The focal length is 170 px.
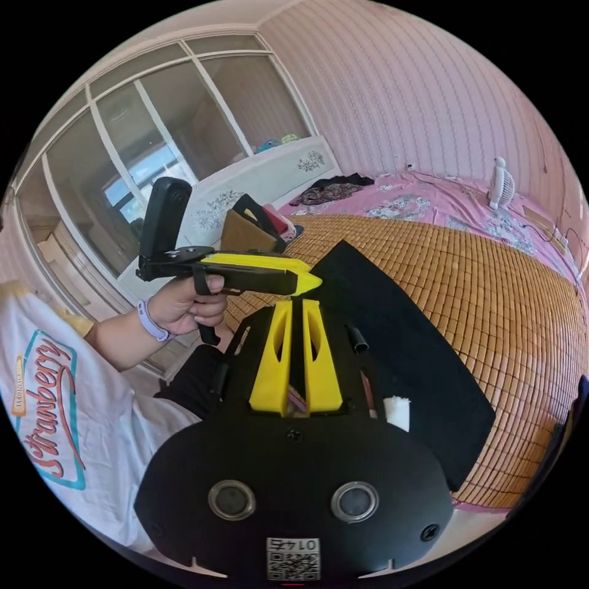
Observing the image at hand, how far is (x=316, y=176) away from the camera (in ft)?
4.622

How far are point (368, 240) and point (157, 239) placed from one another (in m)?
0.682

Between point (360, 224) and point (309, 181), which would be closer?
point (360, 224)

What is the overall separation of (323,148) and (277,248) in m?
1.487

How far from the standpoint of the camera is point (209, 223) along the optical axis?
1.042 meters

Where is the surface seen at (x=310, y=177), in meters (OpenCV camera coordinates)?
(0.136, -1.167, 1.382)

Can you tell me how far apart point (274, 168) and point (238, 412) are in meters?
1.602

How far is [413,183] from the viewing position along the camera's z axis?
0.893 meters

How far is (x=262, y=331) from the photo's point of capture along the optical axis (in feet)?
0.295

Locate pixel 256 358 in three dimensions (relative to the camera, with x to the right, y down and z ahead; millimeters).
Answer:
(-18, 26, 75)

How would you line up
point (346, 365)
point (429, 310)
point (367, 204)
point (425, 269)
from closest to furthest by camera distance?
point (346, 365)
point (429, 310)
point (425, 269)
point (367, 204)

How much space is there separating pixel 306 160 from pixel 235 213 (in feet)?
3.806

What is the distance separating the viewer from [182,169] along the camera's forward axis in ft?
2.912

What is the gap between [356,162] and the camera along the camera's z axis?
54.60 inches

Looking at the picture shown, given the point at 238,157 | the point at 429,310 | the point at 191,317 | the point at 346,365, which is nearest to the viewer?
the point at 346,365

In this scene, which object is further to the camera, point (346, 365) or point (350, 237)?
point (350, 237)

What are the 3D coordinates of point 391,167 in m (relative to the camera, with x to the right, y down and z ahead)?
(0.920, -1.300, 1.215)

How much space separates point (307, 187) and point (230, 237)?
3.515 feet

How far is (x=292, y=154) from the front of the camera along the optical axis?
1.207m

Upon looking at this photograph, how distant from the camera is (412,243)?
0.519 meters

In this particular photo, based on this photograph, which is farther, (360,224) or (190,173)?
(190,173)

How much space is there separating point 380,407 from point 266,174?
1551 millimetres

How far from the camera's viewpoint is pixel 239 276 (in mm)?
147
